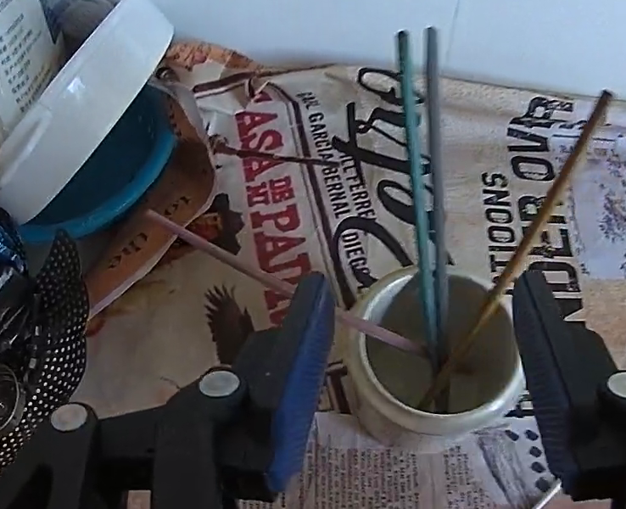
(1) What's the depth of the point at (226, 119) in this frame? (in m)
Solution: 0.445
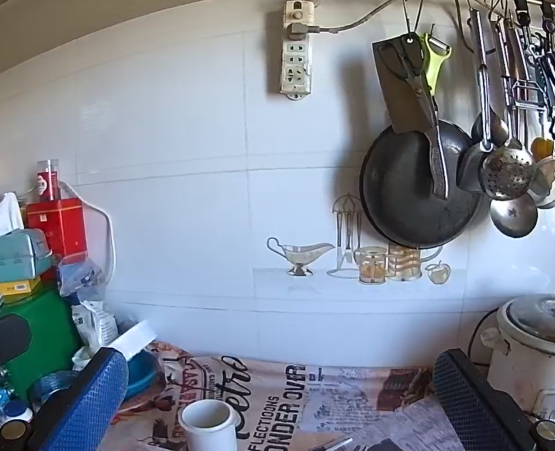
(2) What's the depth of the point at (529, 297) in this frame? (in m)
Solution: 0.570
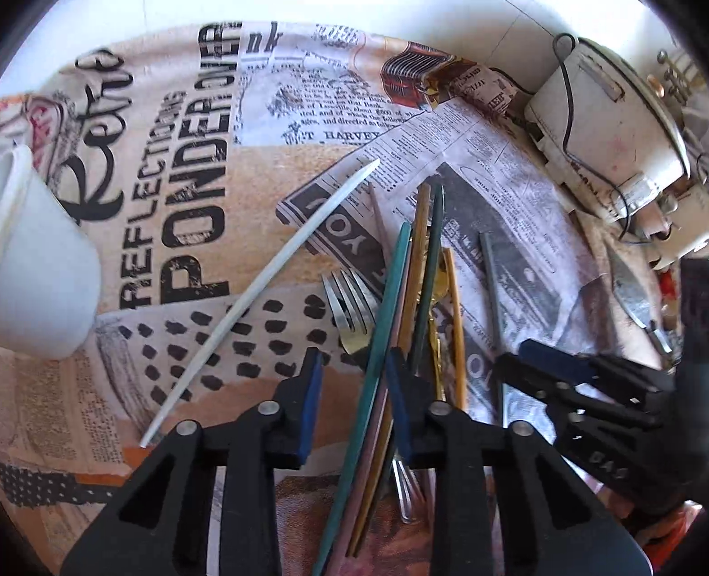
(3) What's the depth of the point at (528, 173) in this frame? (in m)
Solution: 0.264
